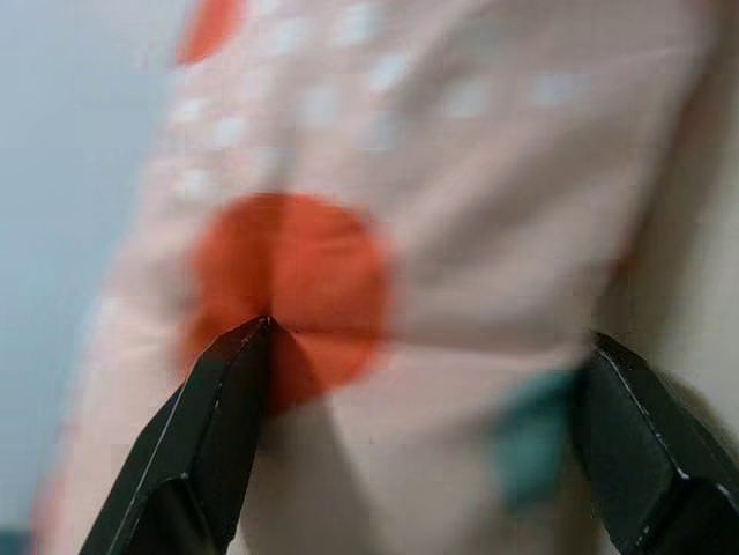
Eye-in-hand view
1. What is the Euclidean distance between the surface at x=296, y=404 and the pillow at x=439, y=221?
1.9 in
2. Distance of the pillow at x=439, y=221 from the lens?
3.4 in
3. Distance of the surface at x=572, y=411 from the lens?
3.4 in
4. Give the depth of the surface at x=445, y=352 relative to the camera.
3.5 in
